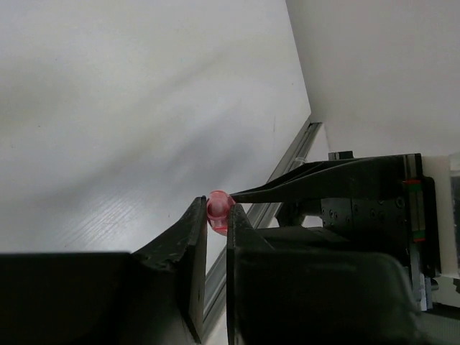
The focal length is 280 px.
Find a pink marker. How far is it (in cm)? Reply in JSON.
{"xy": [219, 204], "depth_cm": 14.4}
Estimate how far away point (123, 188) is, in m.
0.282
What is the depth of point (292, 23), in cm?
70.5
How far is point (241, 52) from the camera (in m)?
0.476
